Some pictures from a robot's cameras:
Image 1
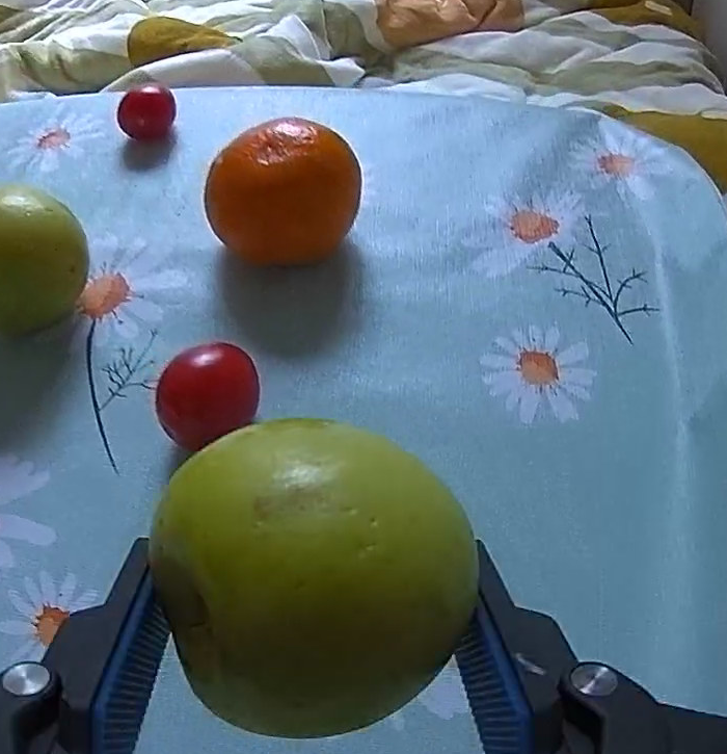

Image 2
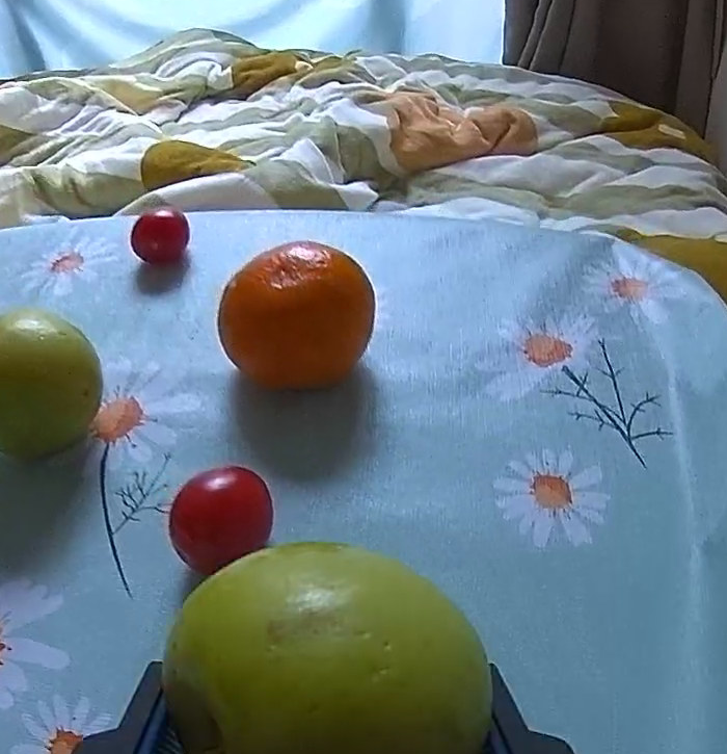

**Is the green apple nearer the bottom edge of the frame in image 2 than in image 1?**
Yes.

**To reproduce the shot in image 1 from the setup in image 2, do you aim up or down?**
Down.

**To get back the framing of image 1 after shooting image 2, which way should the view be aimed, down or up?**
Down.

